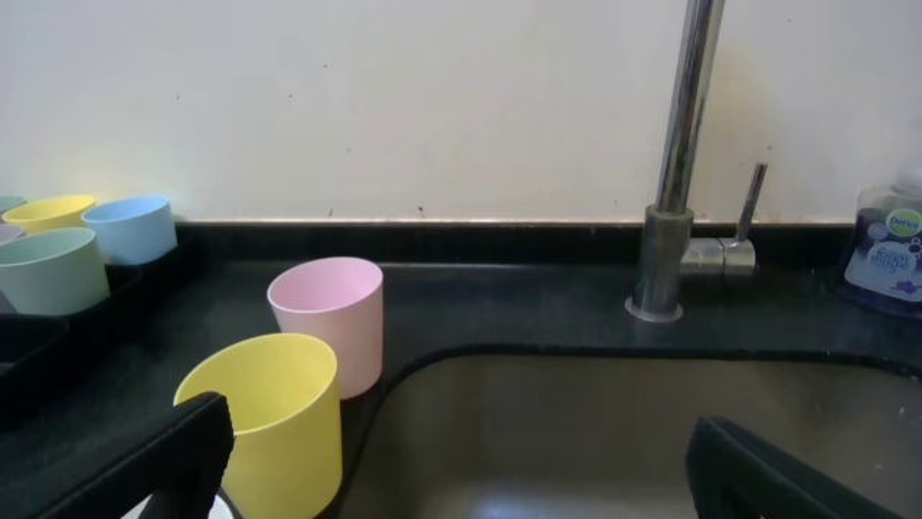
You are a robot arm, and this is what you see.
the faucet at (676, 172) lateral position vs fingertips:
Right 5.4 inches
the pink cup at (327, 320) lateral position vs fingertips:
Left 3.4 inches
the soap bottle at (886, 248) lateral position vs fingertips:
Right 11.8 inches
